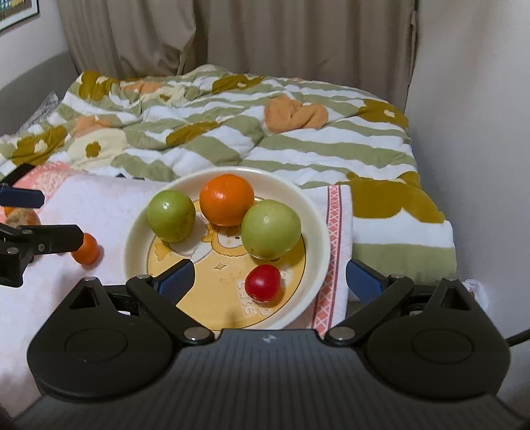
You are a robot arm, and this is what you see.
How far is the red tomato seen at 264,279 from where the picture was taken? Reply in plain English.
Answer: 0.196m.
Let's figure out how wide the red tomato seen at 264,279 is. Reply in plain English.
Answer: That'd be about 0.029m.
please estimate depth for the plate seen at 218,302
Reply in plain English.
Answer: 0.206m, roughly.
